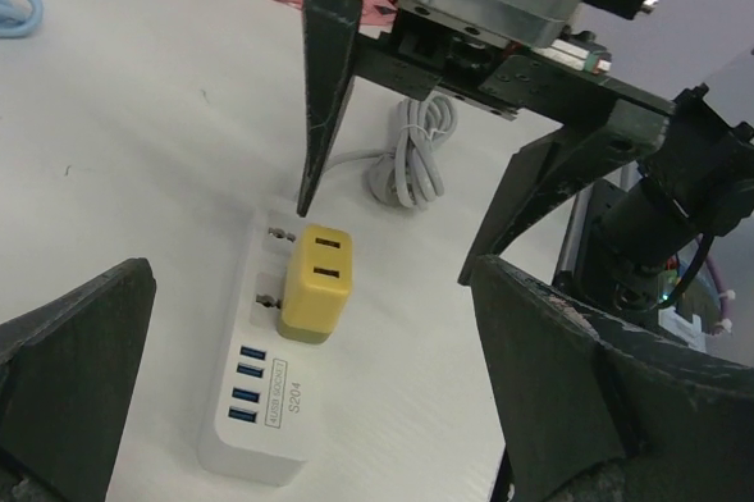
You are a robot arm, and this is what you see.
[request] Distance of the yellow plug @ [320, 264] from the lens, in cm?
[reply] 25.7cm
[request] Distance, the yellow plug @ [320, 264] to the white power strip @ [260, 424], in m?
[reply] 0.075m
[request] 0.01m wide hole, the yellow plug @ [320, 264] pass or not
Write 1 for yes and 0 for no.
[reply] 0
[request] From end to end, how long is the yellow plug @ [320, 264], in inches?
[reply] 2.2in
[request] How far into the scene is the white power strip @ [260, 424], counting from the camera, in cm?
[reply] 24.1cm
